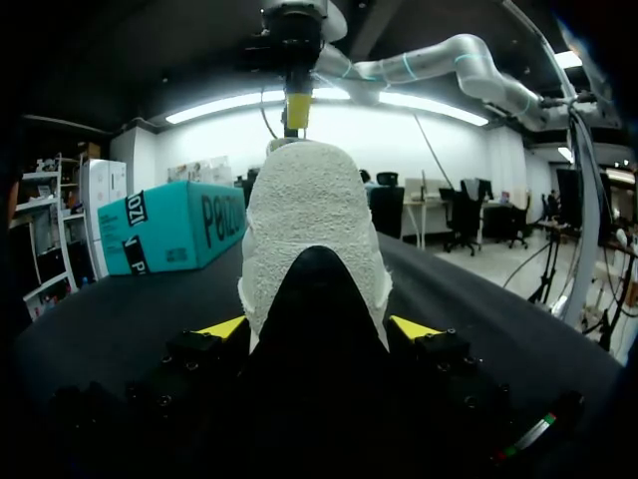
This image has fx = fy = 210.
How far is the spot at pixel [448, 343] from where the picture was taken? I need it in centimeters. about 6.2 cm
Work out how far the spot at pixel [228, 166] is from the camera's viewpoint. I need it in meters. about 2.857 m
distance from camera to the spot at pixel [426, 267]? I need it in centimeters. about 25.8 cm
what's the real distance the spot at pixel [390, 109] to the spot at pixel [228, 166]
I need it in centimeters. about 286.4 cm
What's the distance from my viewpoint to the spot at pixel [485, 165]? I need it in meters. about 3.239 m
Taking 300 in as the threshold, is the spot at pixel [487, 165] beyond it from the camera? no
